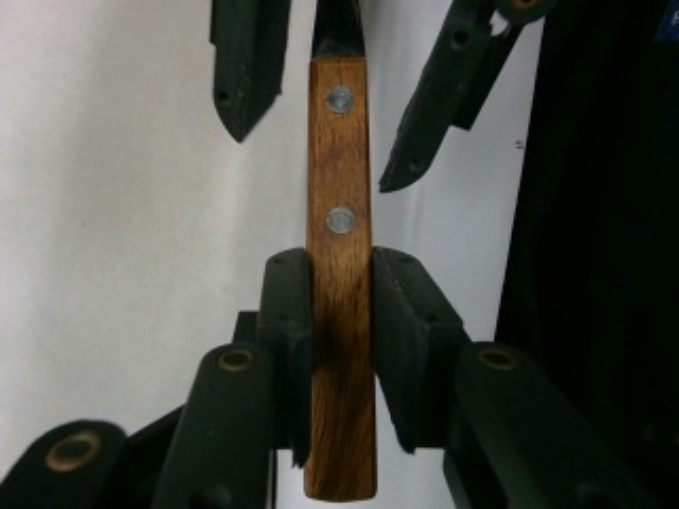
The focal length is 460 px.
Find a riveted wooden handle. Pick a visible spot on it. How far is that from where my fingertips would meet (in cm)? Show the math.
Where the fingertips would meet: pixel (340, 285), depth ≈ 11.4 cm
Riveted wooden handle: pixel (340, 191), depth ≈ 8.5 cm
Ahead = object depth - fingertip depth = 8.5 - 11.4 = -2.9 cm
Right of the fingertips ≈ -0.2 cm
Down from the fingertips ≈ -1.9 cm
Total distance = √(ahead² + right² + down²) = √((-2.9)² + (-0.2)² + (-1.9)²) = 3.5 cm
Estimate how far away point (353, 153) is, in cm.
8.5
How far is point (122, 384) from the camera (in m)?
0.156
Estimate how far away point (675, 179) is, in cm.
15.4
